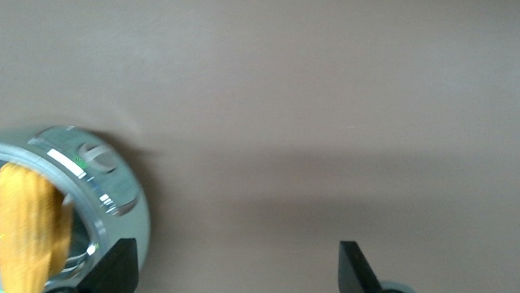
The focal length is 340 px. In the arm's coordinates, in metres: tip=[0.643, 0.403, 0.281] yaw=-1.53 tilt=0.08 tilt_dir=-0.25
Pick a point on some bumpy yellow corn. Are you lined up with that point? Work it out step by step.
Bumpy yellow corn: pixel (32, 216)
Spot straight below the gripper: (248, 160)
Error right in the image ≈ -0.227 m
Error up in the image ≈ -0.042 m
Image right, in the arm's axes = (cos(yaw), sin(yaw)) = (cos(-1.53), sin(-1.53)) = (0.041, -0.999)
Image up, in the arm's axes = (-sin(yaw), cos(yaw)) = (0.999, 0.041)
Move = error right × image right + error up × image up = -0.227 × (0.041, -0.999) + (-0.042) × (0.999, 0.041) = (-0.051, 0.225) m
New position = tip + move = (0.643, 0.403) + (-0.051, 0.225) = (0.592, 0.628) m
Distance to move = √((-0.051)² + 0.225²) = 0.231 m
Lined up (within 0.02 m)? 0.231 ≥ 0.02, so no
